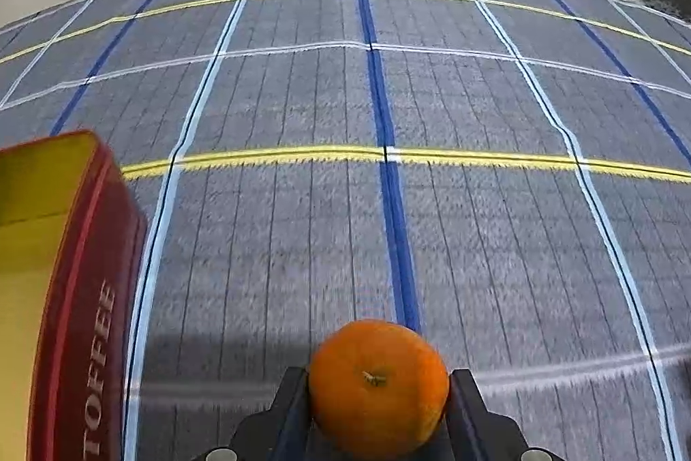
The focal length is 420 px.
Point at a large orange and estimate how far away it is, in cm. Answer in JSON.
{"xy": [380, 385], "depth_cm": 9.9}
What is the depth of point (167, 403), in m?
0.129
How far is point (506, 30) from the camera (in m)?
0.283
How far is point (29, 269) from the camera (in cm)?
14.9
